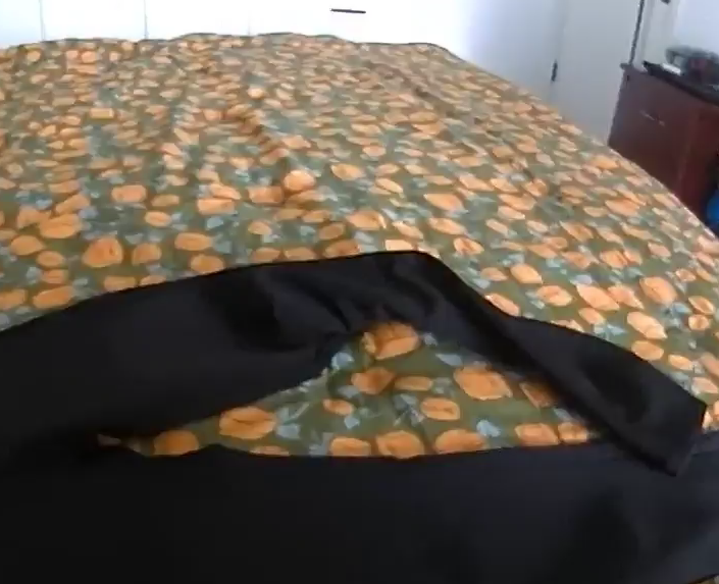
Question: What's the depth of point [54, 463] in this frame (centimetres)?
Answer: 38.2 cm

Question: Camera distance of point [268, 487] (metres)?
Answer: 0.384 m

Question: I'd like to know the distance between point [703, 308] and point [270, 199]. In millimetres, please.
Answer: 563 mm

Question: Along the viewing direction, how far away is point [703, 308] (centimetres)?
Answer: 71.6 cm

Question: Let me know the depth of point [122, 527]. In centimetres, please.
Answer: 34.3 cm

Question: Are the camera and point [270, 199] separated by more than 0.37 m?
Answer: yes

